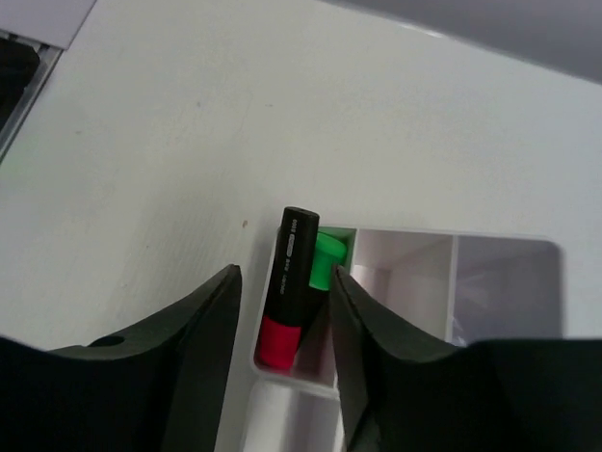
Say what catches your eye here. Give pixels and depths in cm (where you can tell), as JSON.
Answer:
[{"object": "green-capped highlighter", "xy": [326, 260]}, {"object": "pale divided tray", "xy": [445, 244], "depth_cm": 21.4}]

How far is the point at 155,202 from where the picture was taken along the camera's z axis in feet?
1.03

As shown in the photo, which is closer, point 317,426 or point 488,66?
point 317,426

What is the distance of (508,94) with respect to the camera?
37.8 cm

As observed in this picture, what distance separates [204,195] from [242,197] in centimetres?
3.2

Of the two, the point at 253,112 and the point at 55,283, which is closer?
the point at 55,283

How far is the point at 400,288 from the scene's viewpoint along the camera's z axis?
0.911ft

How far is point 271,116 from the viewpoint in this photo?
346mm

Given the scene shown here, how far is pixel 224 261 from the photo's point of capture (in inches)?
12.02

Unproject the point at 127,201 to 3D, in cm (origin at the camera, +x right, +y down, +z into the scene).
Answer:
(-14.4, -2.0, 31.2)

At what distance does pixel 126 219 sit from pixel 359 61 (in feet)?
0.86

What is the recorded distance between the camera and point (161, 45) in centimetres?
35.6

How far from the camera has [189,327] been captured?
85mm

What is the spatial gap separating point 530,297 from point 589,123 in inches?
10.97

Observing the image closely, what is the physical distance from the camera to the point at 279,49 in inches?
14.44

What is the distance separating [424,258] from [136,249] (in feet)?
0.72

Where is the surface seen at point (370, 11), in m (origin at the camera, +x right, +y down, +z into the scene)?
(0.072, -0.224, 0.395)

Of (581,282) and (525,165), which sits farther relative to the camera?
(525,165)
